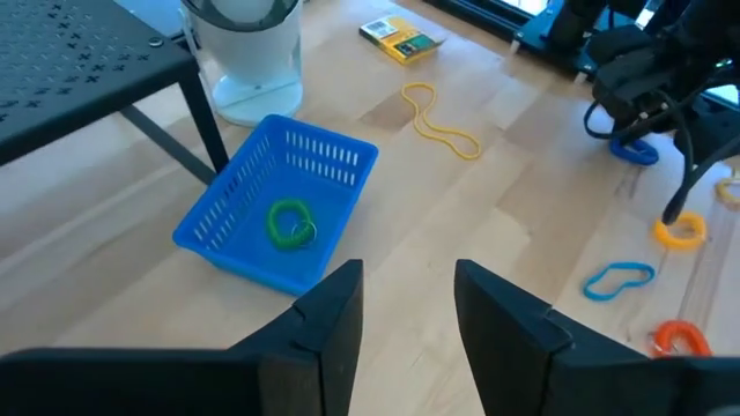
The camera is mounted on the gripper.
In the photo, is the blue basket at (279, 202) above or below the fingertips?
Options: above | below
above
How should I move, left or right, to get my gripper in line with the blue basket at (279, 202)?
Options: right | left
left
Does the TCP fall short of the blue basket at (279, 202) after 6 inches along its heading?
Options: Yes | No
Yes
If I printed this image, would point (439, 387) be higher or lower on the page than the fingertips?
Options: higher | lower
lower
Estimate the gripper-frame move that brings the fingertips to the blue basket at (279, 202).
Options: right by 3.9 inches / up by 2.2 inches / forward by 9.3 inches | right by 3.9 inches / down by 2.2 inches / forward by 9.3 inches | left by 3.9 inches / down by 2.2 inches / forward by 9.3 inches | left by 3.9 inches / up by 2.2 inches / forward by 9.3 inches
left by 3.9 inches / down by 2.2 inches / forward by 9.3 inches
